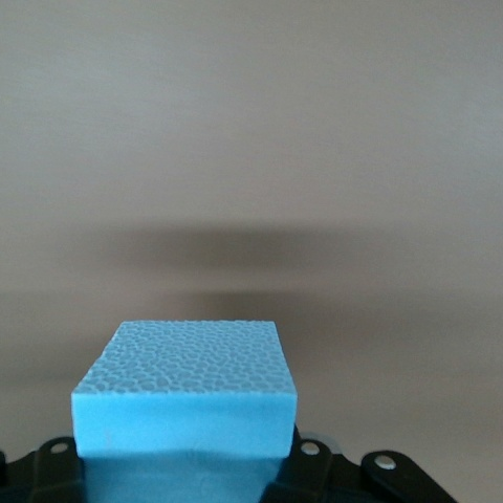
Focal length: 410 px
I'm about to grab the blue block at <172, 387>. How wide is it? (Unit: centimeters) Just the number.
6.0
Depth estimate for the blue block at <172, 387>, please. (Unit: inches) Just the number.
4.5
